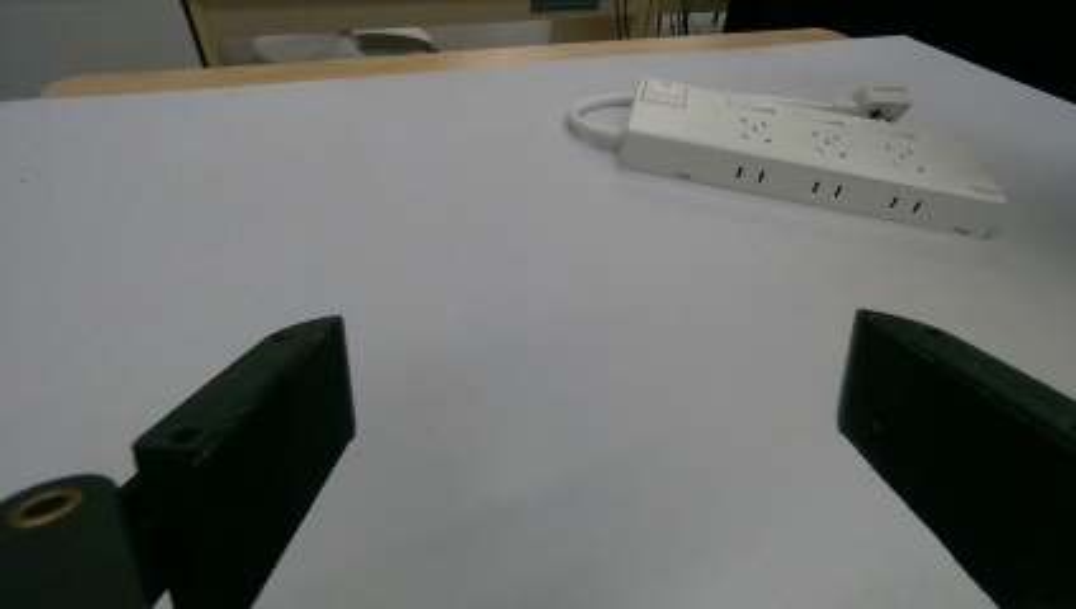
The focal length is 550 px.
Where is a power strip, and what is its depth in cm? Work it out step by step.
Position in the image: (775, 145)
Endpoints: (619, 100), (985, 173)
Apparent size = √((985 − 619)² + (173 − 100)²) = 373 px
True size ≈ 23.0 cm
Distance from the camera = focal length × true size / apparent size = 550 × 23.0 / 373 = 33.9 cm
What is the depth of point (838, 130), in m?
0.343
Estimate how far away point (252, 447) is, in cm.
6.8
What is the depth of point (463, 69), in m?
0.430
